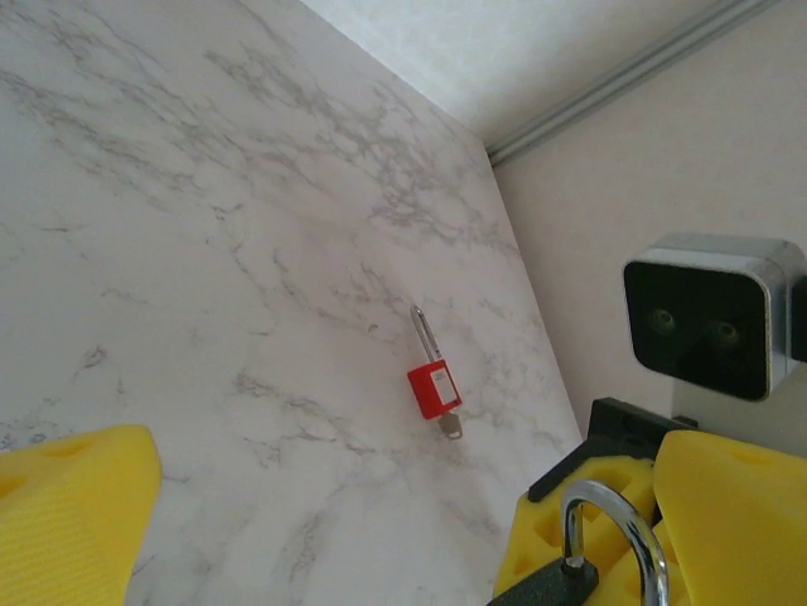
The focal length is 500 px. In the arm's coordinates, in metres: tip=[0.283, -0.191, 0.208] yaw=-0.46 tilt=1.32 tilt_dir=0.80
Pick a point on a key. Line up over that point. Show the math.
Key: at (431, 385)
Going straight down, the gripper lands at: (33, 564)
Gap right in the picture ≈ 0.238 m
Gap up in the picture ≈ 0.173 m
Picture right, in the arm's axes = (cos(yaw), sin(yaw)) = (cos(-0.46), sin(-0.46)) = (0.896, -0.444)
Picture up, in the arm's axes = (-sin(yaw), cos(yaw)) = (0.444, 0.896)
Move = gap right × picture right + gap up × picture up = 0.238 × (0.896, -0.444) + 0.173 × (0.444, 0.896) = (0.290, 0.049) m
Goal = tip + move = (0.283, -0.191) + (0.290, 0.049) = (0.573, -0.142) m
Length of the move = √(0.290² + 0.049²) = 0.294 m
Lined up already (within 0.02 m)? 0.294 ≥ 0.02, so no
